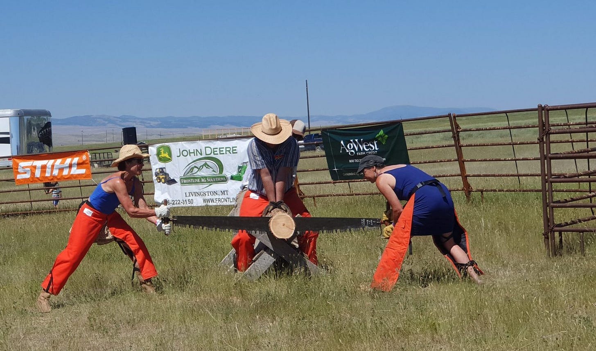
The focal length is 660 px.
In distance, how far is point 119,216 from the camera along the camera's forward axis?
7523 mm

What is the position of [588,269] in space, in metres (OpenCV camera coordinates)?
(3.08, 1.00, 7.00)

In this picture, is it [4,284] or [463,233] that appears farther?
[4,284]

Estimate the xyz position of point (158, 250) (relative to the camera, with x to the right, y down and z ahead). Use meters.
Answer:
(-2.08, 1.12, 9.83)

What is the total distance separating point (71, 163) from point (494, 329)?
12403 millimetres

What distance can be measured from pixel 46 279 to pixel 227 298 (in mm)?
1965

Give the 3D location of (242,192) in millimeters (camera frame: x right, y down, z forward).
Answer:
(-696, 215, 8344)

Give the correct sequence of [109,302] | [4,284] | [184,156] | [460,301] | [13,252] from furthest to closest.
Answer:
[184,156] → [13,252] → [4,284] → [109,302] → [460,301]

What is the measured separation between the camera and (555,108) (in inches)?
308

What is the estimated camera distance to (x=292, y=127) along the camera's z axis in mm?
7945

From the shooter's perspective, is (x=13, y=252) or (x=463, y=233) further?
(x=13, y=252)

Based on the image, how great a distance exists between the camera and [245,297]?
7.12 m

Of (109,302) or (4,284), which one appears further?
(4,284)

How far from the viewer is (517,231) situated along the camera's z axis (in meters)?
9.23

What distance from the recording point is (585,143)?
21781 mm

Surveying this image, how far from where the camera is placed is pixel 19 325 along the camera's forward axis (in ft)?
22.0

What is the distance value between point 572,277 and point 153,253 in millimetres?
5790

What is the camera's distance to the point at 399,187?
6.70 metres

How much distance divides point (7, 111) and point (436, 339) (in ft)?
85.5

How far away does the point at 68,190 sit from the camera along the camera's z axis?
28109 millimetres

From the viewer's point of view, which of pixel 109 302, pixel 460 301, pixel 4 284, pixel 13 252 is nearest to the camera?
pixel 460 301

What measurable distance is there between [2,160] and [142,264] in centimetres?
2081

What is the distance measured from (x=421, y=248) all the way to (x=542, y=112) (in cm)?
233
